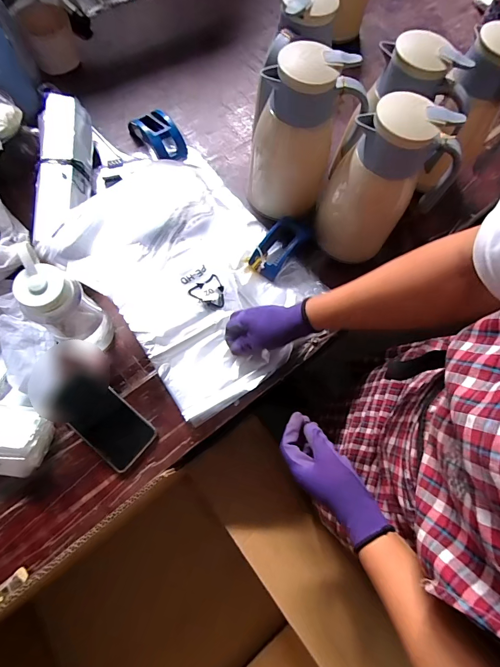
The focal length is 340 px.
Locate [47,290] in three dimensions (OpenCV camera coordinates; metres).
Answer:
(-0.241, -0.051, 0.410)

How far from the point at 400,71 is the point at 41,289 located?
582 millimetres

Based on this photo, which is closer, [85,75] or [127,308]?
[127,308]

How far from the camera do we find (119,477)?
0.499 m

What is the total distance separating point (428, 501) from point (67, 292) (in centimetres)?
46.1

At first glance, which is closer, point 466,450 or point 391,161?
point 466,450

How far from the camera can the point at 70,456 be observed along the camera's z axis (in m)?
0.508

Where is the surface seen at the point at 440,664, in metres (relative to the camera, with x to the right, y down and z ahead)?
(0.158, 0.275, 0.285)

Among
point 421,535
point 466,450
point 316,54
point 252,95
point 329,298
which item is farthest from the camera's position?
point 252,95

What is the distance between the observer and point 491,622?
218 millimetres

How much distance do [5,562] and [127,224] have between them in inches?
22.01

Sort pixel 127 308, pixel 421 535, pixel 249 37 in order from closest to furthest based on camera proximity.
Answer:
pixel 421 535 → pixel 127 308 → pixel 249 37

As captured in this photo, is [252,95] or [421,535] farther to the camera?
[252,95]

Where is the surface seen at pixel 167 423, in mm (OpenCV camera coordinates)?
(-127, 138, 528)

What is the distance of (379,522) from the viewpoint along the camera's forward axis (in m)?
0.373

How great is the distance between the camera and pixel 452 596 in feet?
0.808

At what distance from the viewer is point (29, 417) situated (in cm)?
48.2

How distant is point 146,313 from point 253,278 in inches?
7.79

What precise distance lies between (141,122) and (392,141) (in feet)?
1.701

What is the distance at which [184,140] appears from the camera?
2.435ft

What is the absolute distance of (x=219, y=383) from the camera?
542mm

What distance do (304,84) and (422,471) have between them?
50.0 cm

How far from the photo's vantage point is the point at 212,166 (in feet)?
2.382
